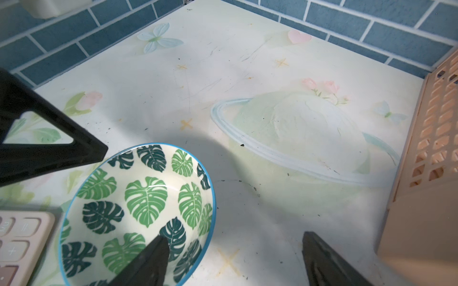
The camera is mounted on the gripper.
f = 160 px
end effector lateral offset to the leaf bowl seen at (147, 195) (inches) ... left 4
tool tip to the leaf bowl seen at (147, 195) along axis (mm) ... 74
